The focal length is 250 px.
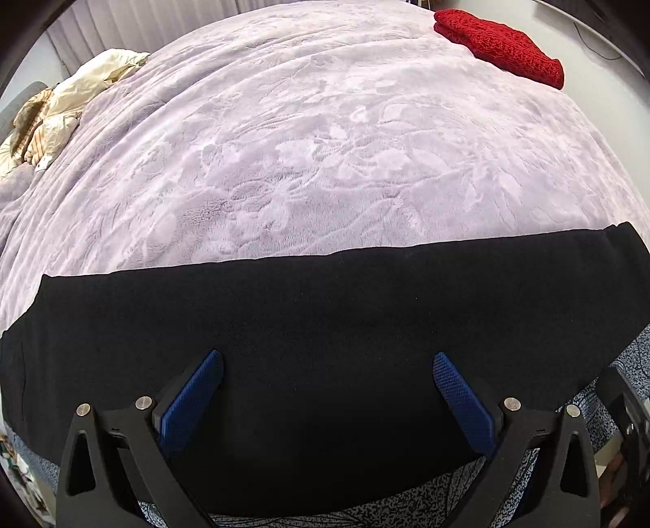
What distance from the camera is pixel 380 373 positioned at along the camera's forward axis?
10.1 centimetres

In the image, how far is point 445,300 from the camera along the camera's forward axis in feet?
0.357

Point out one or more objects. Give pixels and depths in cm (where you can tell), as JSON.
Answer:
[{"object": "lilac blanket", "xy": [305, 163]}, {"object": "folded red knit", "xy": [504, 47]}, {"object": "black pants", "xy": [325, 325], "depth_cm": 11.0}]

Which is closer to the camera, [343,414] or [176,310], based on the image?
[343,414]

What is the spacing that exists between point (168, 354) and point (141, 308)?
1.37 inches

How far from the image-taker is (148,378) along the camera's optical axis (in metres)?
0.103

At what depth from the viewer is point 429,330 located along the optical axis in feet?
0.343

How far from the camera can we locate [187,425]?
6.6cm

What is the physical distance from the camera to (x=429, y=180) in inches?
5.83

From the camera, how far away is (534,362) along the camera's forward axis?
0.302 feet

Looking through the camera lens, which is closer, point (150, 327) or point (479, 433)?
point (479, 433)

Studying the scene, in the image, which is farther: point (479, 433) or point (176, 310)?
point (176, 310)

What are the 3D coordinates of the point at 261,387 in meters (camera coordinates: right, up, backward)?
(-0.028, -0.050, -0.100)

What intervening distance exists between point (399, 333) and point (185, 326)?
105mm

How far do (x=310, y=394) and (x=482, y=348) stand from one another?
3.25 inches

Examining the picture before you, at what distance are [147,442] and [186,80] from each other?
0.392 meters

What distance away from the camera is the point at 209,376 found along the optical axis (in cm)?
8.9

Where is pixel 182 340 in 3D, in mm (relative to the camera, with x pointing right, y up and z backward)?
(-73, -34, -110)
